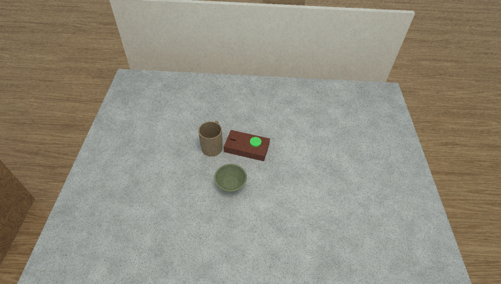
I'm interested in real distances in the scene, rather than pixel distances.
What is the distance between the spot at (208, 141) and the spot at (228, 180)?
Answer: Approximately 14 centimetres
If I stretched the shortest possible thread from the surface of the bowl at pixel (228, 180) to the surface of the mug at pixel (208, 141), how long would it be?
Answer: Approximately 7 centimetres
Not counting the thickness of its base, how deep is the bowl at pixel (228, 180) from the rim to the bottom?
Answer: Approximately 3 centimetres
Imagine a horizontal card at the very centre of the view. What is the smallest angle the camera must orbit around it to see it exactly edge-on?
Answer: Approximately 50°
